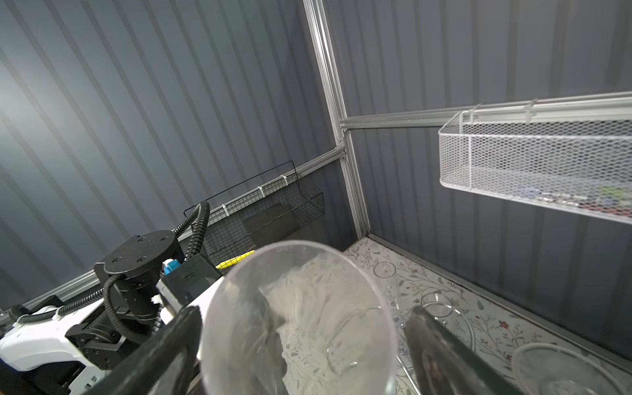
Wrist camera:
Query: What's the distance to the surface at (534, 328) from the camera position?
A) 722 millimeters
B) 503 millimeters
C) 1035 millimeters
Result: B)
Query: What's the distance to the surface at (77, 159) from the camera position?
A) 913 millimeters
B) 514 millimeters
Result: B)
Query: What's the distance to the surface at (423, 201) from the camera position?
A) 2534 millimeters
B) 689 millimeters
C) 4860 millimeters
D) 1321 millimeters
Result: B)
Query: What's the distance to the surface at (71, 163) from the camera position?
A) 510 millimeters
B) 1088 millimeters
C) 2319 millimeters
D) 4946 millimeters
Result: A)
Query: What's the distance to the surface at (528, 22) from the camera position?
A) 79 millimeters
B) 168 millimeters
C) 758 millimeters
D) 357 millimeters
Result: D)
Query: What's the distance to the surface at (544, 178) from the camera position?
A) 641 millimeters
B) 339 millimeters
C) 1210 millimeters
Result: B)
